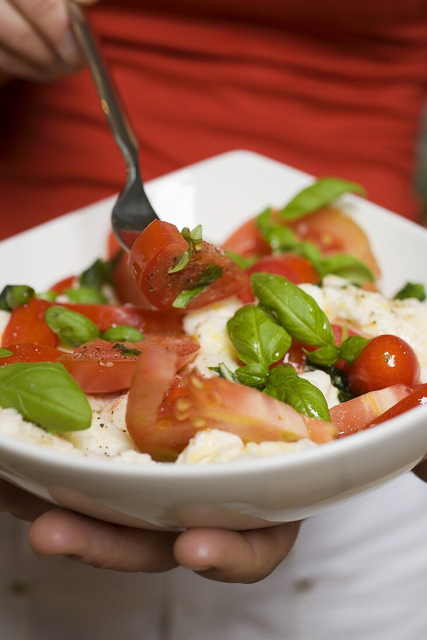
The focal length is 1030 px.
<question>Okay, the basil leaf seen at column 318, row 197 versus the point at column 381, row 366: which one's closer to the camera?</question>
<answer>The point at column 381, row 366.</answer>
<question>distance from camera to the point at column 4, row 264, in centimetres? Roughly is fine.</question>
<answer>38 centimetres.</answer>
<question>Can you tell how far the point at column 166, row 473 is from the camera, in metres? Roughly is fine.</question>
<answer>0.24 metres.</answer>
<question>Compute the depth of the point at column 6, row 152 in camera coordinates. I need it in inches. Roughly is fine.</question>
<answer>19 inches.</answer>
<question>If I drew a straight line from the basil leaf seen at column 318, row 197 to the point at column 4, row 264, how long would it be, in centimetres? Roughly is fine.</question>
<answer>12 centimetres.</answer>
